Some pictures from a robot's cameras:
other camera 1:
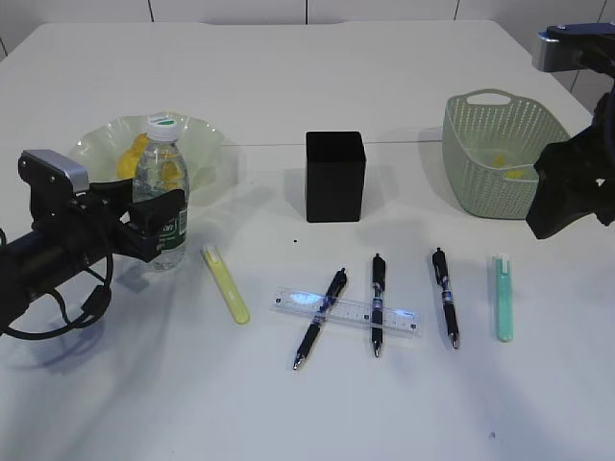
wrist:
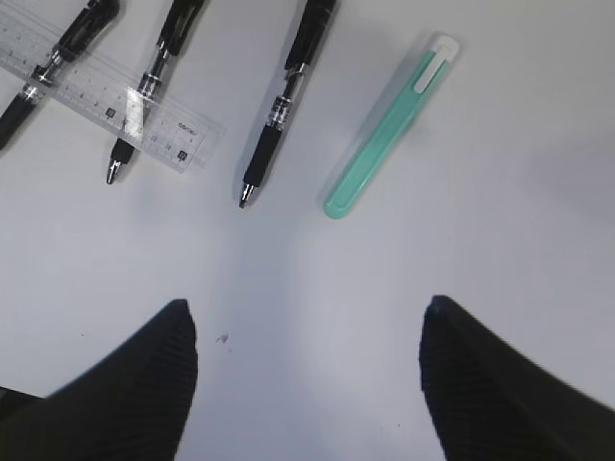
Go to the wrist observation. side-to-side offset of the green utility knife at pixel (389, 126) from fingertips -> Right: 5.5 centimetres
